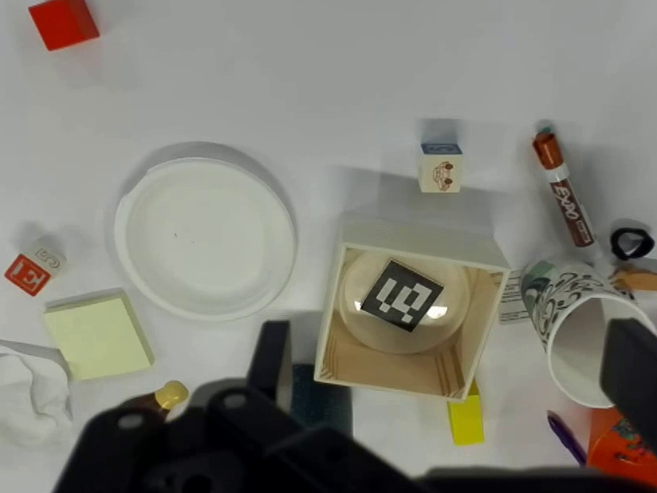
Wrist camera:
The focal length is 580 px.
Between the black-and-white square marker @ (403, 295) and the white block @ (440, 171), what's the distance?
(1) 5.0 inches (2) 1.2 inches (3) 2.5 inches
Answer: 1
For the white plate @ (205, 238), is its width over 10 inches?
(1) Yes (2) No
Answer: 2
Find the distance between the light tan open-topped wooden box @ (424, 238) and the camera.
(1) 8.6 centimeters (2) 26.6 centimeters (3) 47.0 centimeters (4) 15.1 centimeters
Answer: 3
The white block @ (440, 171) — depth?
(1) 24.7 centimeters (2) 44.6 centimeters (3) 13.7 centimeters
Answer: 2
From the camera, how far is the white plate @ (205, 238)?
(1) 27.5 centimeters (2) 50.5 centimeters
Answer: 2
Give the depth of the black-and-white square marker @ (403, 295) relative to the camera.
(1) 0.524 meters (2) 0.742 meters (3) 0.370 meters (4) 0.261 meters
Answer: 1
